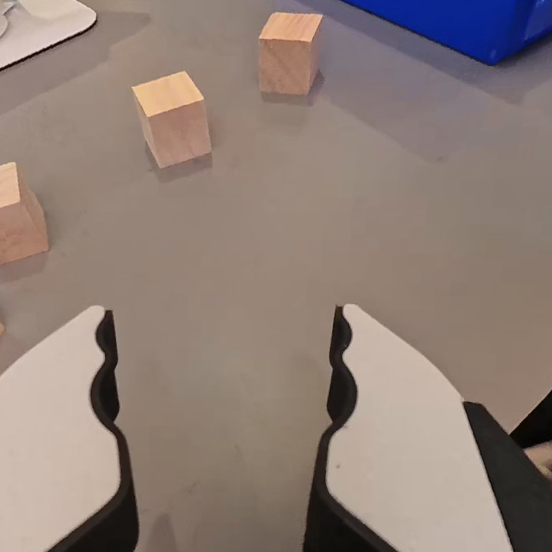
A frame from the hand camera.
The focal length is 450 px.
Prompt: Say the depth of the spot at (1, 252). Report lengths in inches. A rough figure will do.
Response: 10

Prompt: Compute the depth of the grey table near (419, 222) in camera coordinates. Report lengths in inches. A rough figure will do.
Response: 11

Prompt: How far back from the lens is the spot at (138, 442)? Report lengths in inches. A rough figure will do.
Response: 8

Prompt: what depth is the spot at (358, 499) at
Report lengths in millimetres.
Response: 68

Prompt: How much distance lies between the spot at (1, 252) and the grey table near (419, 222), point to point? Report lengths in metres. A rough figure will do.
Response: 0.25

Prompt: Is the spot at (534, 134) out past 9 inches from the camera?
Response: Yes.

